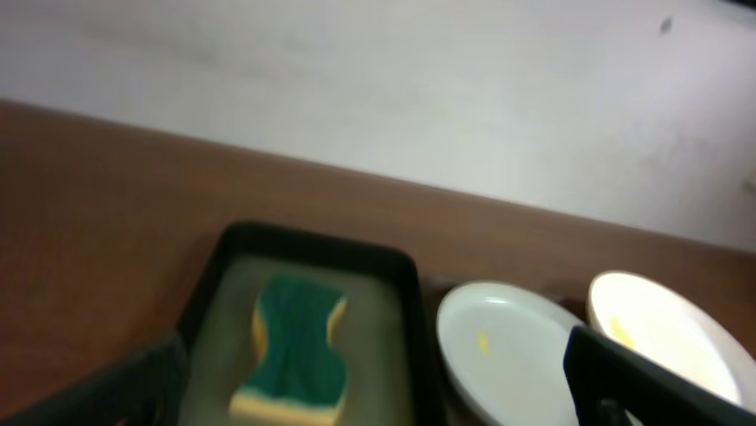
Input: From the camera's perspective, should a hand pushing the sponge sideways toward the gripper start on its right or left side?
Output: Left
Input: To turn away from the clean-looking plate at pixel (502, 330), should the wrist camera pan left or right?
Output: Left
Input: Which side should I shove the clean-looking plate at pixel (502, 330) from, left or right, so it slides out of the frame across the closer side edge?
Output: Left
